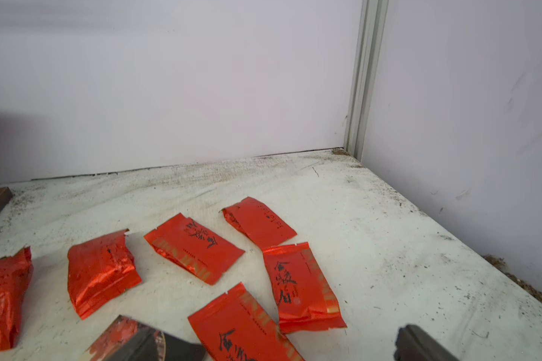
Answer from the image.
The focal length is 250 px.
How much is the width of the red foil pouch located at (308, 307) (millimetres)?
50
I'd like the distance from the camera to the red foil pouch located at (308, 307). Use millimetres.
215
